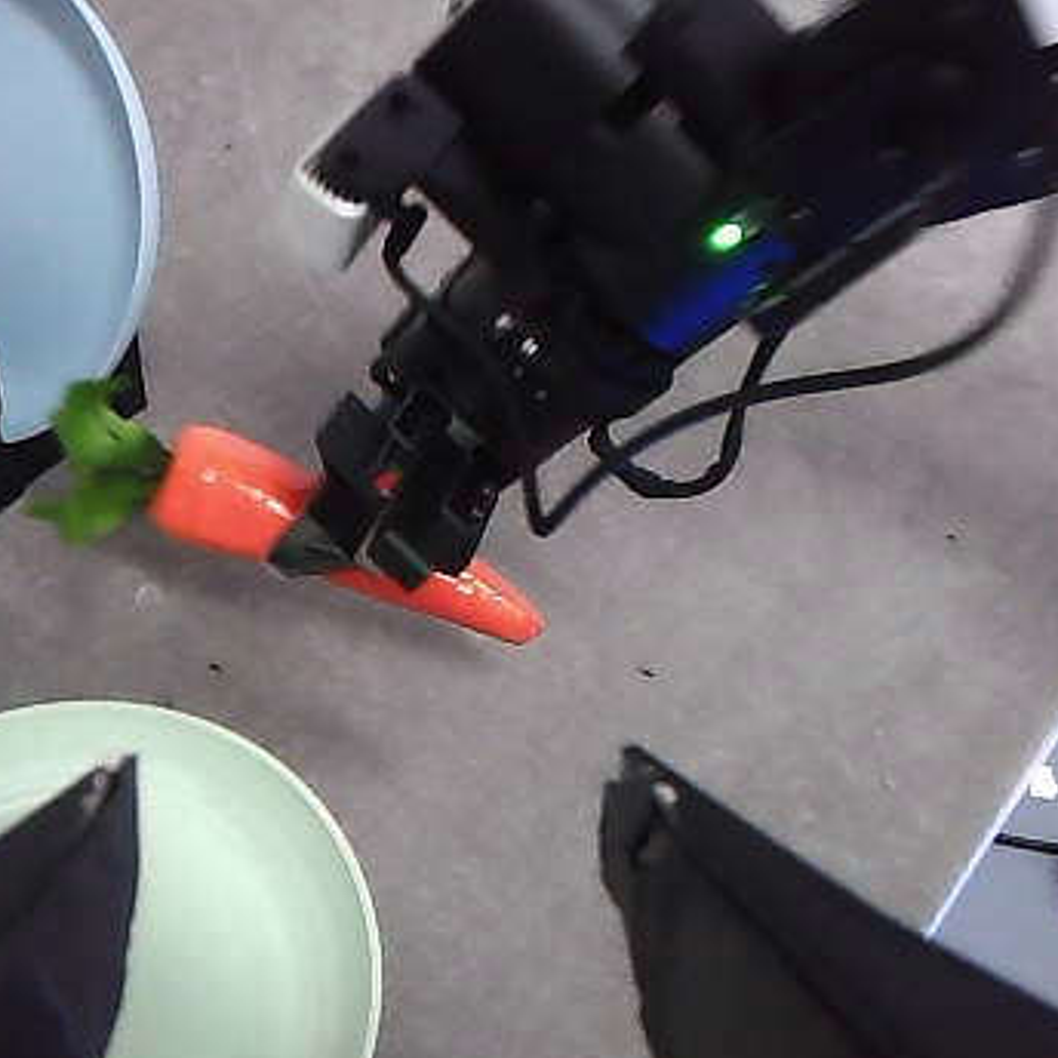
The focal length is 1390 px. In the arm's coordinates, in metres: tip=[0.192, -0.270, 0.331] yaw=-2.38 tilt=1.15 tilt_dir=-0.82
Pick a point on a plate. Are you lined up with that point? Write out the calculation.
Plate: pixel (244, 979)
Where the gripper would land, going straight down: below the image
Offset right in the image: about -0.035 m
Offset up in the image: about 0.139 m
Image right, in the arm's axes = (cos(yaw), sin(yaw)) = (cos(-2.38), sin(-2.38)) = (-0.724, -0.690)
Image up, in the arm's axes = (-sin(yaw), cos(yaw)) = (0.690, -0.724)
Move = offset right * image right + offset up * image up = -0.035 * (-0.724, -0.690) + 0.139 * (0.690, -0.724) = (0.121, -0.076) m
Target = tip + move = (0.192, -0.270) + (0.121, -0.076) = (0.313, -0.346) m
Length of the move = sqrt(0.121^2 + (-0.076)^2) = 0.143 m
Lined up (within 0.02 m)? 0.143 >= 0.02, so no
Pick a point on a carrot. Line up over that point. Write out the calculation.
Carrot: pixel (244, 496)
Where the gripper would land, going straight down: below the image
Offset right in the image: about -0.043 m
Offset up in the image: about 0.293 m
Image right, in the arm's axes = (cos(yaw), sin(yaw)) = (cos(-2.38), sin(-2.38)) = (-0.724, -0.690)
Image up, in the arm's axes = (-sin(yaw), cos(yaw)) = (0.690, -0.724)
Move = offset right * image right + offset up * image up = -0.043 * (-0.724, -0.690) + 0.293 * (0.690, -0.724) = (0.233, -0.182) m
Target = tip + move = (0.192, -0.270) + (0.233, -0.182) = (0.425, -0.452) m
Length of the move = sqrt(0.233^2 + (-0.182)^2) = 0.296 m
Lined up already (within 0.02 m)? 0.296 >= 0.02, so no
